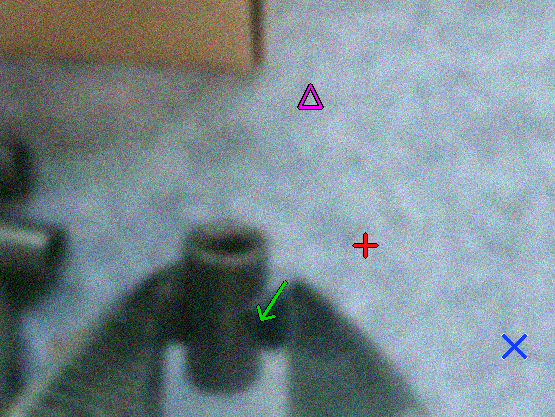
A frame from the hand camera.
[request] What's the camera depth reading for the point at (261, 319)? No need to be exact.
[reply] 11 cm
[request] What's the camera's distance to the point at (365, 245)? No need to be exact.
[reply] 16 cm
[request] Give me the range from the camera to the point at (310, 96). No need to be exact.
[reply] 18 cm
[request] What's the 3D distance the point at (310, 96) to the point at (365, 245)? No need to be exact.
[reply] 6 cm
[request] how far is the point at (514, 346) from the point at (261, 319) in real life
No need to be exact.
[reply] 8 cm
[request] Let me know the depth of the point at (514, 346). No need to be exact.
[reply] 15 cm
